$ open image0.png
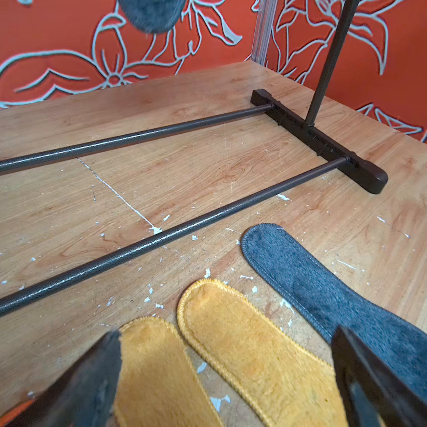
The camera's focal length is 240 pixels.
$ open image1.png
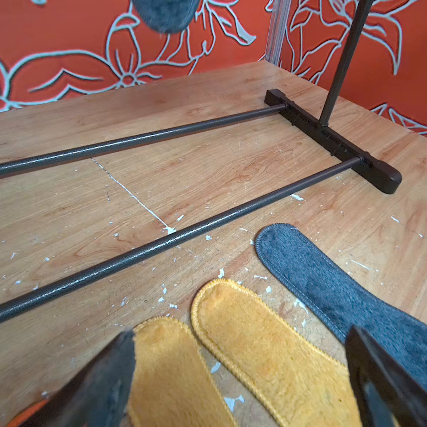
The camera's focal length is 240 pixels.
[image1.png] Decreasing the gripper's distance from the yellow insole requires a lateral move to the right.
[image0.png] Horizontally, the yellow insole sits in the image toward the right.
